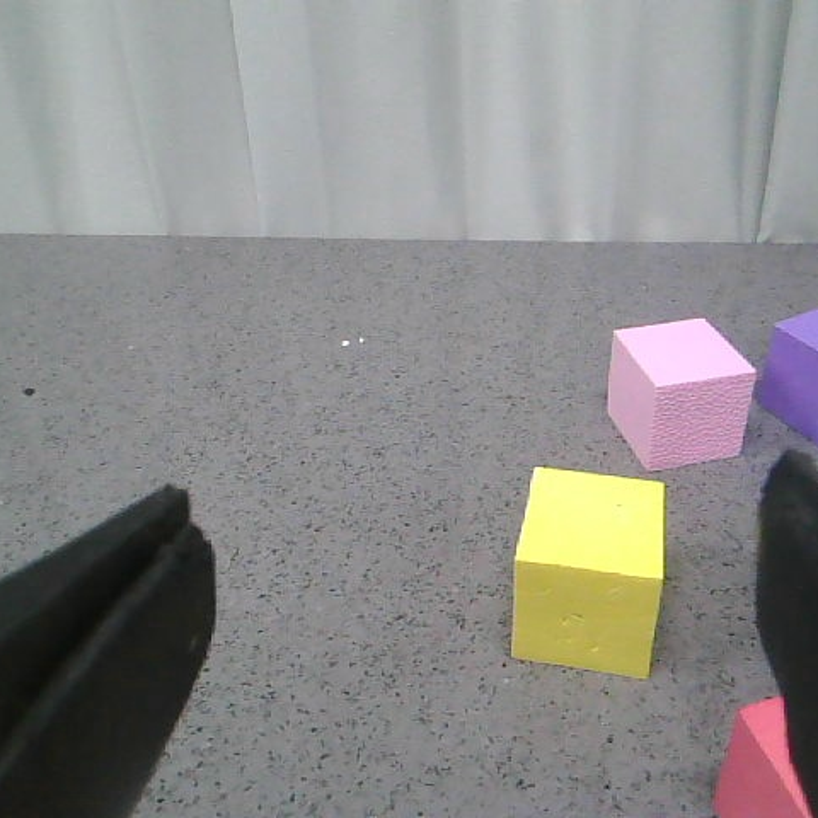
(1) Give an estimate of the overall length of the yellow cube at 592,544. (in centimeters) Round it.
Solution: It comes to about 8 cm.
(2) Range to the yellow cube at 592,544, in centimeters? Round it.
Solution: Its depth is about 35 cm.
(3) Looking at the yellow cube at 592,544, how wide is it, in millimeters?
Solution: Approximately 59 mm.
